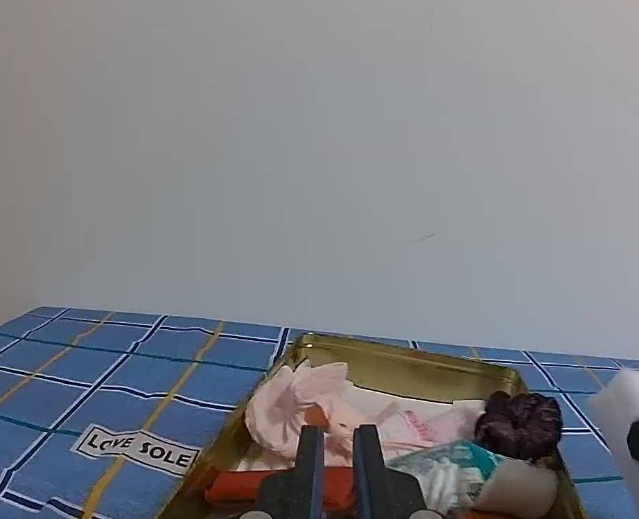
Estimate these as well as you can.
The depth of the spot at (134, 294) is 53.3 centimeters.
The depth of the spot at (95, 295) is 53.5 centimeters.
The depth of the spot at (184, 75) is 47.7 centimeters.
The depth of the spot at (4, 193) is 51.1 centimeters.
The depth of the spot at (473, 262) is 49.8 centimeters.
